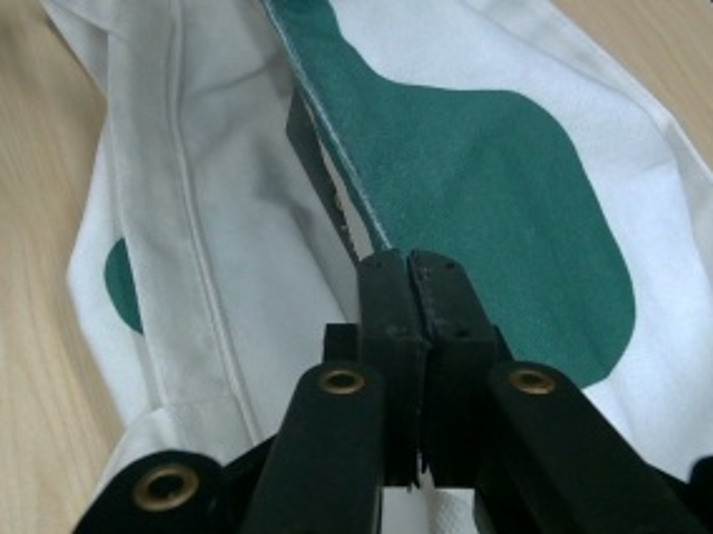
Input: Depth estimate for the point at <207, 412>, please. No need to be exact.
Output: 8 in
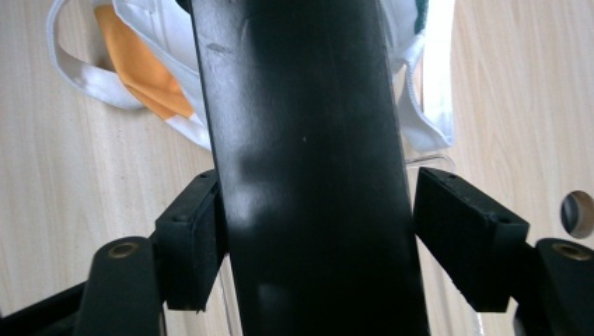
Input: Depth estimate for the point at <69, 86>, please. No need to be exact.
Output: 9 in
